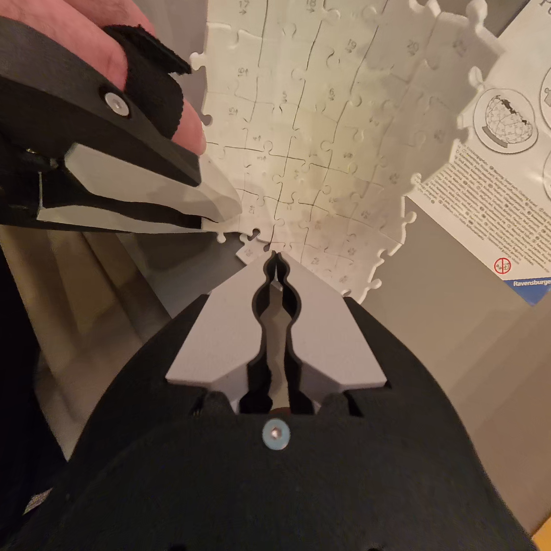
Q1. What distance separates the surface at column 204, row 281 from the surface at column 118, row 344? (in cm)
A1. They're about 8.7 cm apart.

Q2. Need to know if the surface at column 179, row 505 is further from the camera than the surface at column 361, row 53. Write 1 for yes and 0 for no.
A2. 0

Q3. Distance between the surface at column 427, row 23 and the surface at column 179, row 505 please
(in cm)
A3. They're about 15.4 cm apart.

